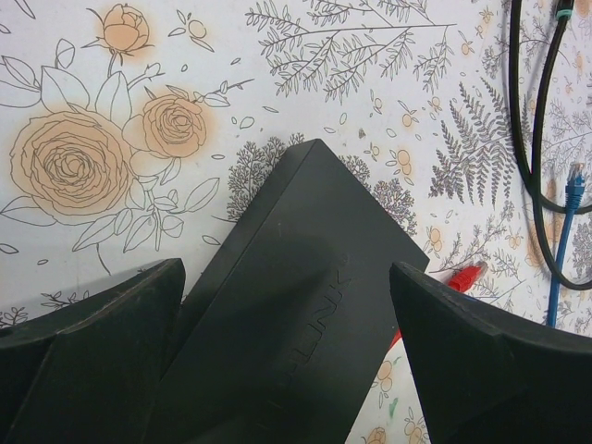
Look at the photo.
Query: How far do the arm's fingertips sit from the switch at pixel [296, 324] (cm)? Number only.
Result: 2.5
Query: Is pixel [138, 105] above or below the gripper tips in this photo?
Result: above
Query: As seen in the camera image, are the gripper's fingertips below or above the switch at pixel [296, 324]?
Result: above
